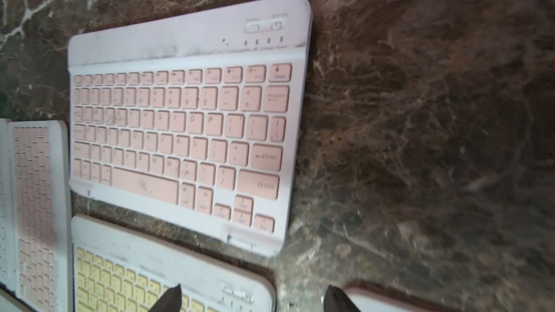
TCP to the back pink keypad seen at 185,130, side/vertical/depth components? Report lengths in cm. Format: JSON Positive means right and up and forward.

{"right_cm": -5.3, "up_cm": 3.8, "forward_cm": 10.4}

